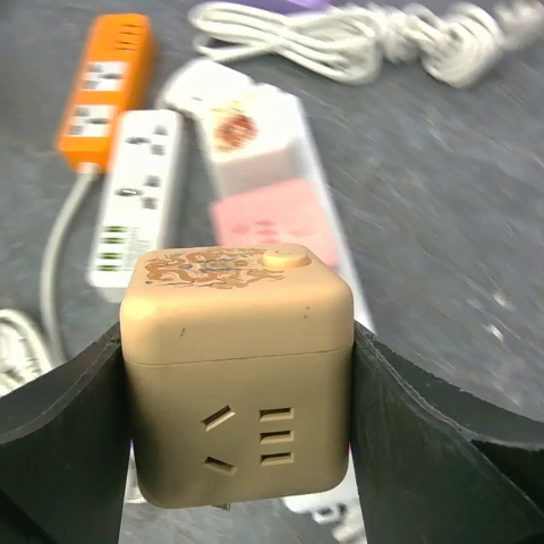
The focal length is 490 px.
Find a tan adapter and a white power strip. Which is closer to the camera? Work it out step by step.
Tan adapter: pixel (234, 312), depth: about 11.1 cm
White power strip: pixel (141, 187), depth: about 37.2 cm
Comparison: 11.1 < 37.2
Closer to the camera: tan adapter
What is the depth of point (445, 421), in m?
0.074
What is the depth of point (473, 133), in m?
0.400
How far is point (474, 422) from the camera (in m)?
0.074
